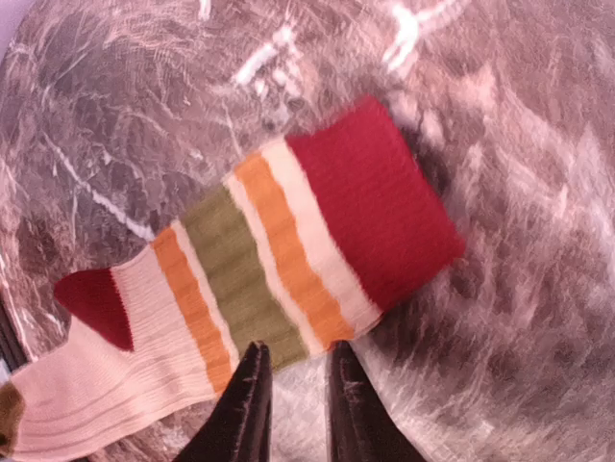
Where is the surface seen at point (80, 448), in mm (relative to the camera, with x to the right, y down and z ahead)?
(-141, 139, 149)

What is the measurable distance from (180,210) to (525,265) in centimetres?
15.4

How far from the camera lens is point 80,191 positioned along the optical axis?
187 millimetres

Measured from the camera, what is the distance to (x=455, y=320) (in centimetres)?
11.3

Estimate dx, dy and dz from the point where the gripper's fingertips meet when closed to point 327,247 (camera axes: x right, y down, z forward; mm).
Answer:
(10, -24, 41)

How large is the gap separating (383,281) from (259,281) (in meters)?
0.050

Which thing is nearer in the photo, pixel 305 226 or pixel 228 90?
pixel 305 226

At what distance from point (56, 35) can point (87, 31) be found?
7.1cm

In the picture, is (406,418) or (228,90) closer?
(406,418)

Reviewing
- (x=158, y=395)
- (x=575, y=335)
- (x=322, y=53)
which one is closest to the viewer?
(x=575, y=335)

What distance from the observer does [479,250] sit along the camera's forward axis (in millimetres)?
110

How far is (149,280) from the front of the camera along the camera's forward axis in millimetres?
157

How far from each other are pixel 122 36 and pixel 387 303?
23.3 centimetres

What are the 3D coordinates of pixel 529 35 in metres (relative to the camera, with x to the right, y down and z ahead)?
(0.099, -0.084, 0.099)

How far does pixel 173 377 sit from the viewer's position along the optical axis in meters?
0.151

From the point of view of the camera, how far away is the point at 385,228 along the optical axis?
0.112 meters

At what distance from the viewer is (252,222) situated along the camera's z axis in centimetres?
13.4

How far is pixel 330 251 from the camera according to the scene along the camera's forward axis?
121 mm

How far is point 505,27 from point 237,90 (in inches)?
4.99

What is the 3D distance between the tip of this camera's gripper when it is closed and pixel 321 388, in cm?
6.3

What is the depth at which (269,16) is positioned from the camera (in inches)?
5.50

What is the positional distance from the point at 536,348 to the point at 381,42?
0.462 ft

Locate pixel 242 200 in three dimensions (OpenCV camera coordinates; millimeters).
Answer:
(-23, -13, 136)

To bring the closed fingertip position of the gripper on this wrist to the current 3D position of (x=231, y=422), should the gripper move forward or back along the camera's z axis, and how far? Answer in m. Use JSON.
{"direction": "back", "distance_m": 0.034}

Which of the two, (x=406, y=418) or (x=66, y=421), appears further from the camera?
(x=66, y=421)

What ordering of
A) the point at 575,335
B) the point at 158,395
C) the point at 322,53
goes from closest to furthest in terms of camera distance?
the point at 575,335
the point at 322,53
the point at 158,395

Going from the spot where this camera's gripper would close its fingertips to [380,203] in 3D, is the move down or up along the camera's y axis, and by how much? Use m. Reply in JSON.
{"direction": "up", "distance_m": 0.040}
